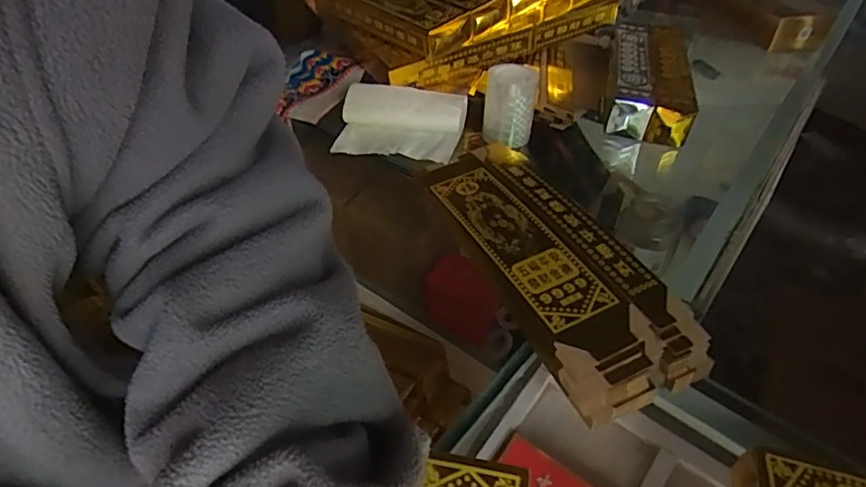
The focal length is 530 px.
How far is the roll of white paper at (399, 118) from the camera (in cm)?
55.9
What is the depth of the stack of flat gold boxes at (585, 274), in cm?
41.3
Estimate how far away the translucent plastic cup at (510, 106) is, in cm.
54.6
